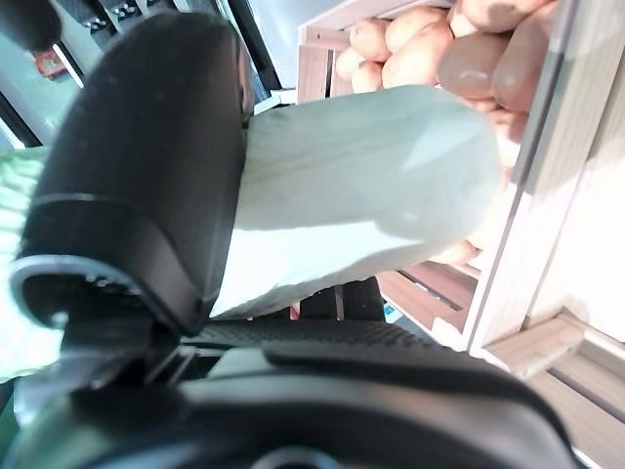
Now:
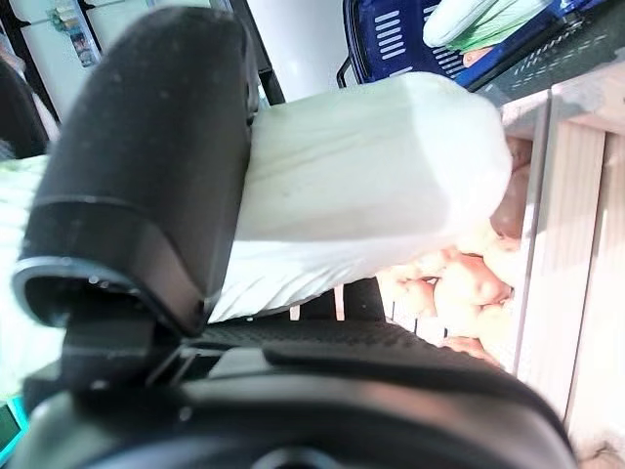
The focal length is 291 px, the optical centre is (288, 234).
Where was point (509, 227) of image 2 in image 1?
[519, 87]
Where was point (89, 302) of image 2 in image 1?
on the gripper
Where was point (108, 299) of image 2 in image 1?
on the gripper
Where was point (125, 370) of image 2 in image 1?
on the gripper
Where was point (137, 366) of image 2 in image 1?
on the gripper
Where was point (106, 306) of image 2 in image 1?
on the gripper
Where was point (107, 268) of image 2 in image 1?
on the gripper
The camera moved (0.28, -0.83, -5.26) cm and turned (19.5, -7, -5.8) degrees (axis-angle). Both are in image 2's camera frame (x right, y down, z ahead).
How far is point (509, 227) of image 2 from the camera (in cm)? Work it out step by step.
Match in image 1: (519, 87)
Lens distortion: small
With the camera's turn undone = (519, 87) rotated by (-19.5, 7, 5.8) degrees = (566, 213)
Disparity in x = 566 − 509 = 57 px
Pixels from centre = 566 − 288 = 278 px
Depth = (focal length × move right − pixels from centre × move ahead) / disparity = (291 × 0.28 − 278 × (-5.26)) / 57 = (81.48 − (-1462.28)) / 57 = 1543.76 / 57 = 27.1 cm
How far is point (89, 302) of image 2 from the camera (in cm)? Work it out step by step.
Match in image 1: it moves with the camera, so can't triangulate
Depth by eye ≈ 5.0 cm
